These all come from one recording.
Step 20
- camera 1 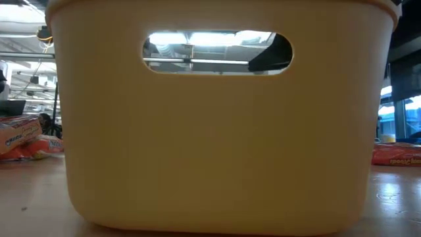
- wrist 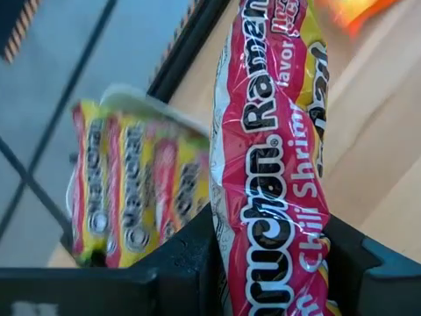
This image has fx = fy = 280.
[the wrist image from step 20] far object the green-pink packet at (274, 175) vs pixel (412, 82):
Pixel (412, 82).
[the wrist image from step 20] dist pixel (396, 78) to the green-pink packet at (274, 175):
22.7 cm.
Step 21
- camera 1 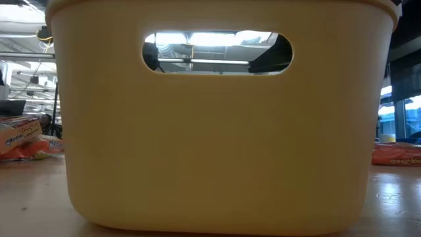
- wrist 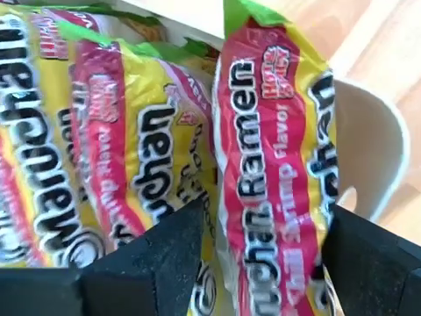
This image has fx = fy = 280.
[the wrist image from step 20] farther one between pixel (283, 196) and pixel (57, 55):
Pixel (57, 55).
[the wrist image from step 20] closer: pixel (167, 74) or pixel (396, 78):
Pixel (396, 78).
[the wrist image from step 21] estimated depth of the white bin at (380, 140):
15.9 cm.
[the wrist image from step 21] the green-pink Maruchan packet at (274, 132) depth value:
7.7 cm.
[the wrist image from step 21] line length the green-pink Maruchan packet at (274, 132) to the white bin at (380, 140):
11.6 cm.
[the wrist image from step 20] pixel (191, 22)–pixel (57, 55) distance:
167.6 cm.
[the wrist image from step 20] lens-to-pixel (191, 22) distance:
30.2 cm.
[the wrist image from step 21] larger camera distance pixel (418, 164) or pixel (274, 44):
Pixel (418, 164).
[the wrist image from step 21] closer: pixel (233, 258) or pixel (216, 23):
Pixel (233, 258).
